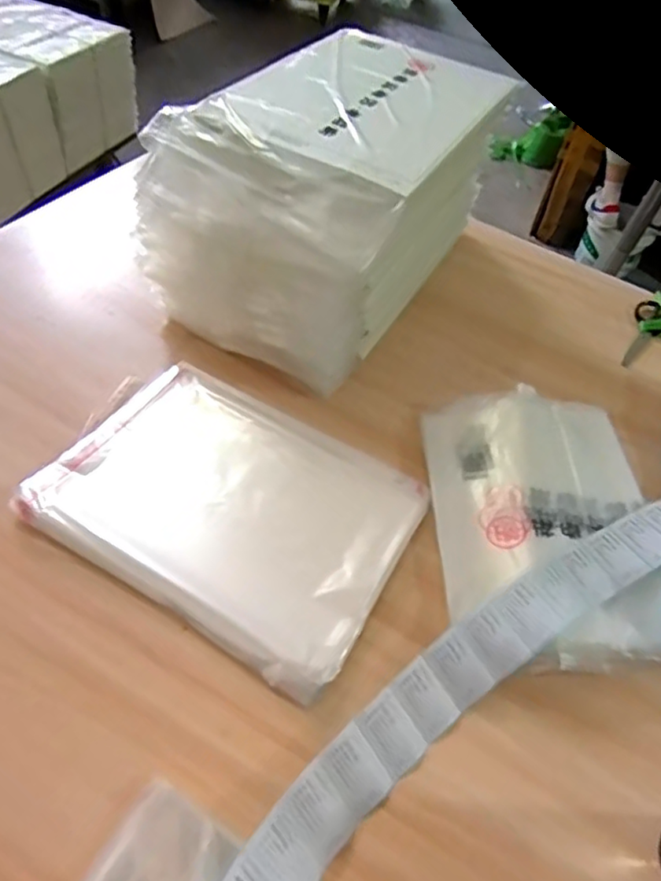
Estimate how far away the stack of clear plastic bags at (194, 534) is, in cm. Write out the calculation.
Opposite edges: (21, 481), (340, 673)
Real span ≈ 39.3 cm
Apparent span = sqrt((340 - 21)^2 + (673 - 481)^2) = 372 px
Focal length ≈ 600 px
Distance = focal length * real span / apparent span = 600 * 39.3 / 372 = 63.4 cm
